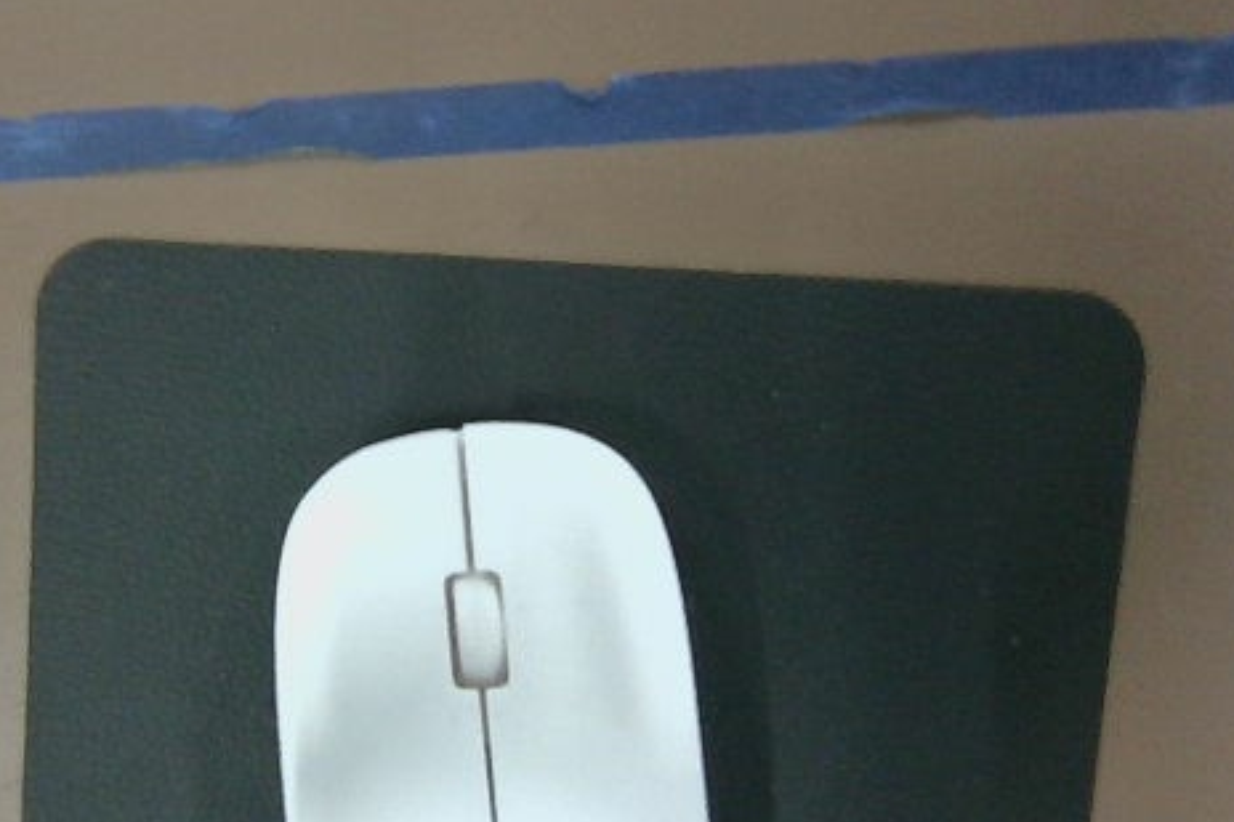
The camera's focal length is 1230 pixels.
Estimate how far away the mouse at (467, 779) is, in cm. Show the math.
Actual span ≈ 6.0 cm
Endpoints: (284, 793), (703, 762)
Apparent span = √((703 − 284)² + (793 − 762)²) = 420 px
Distance = focal length × actual span ÷ apparent span = 1230 × 6.0 ÷ 420 = 17.6 cm
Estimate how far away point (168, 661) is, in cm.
19.2
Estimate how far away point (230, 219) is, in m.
0.186
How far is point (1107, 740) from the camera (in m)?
0.186
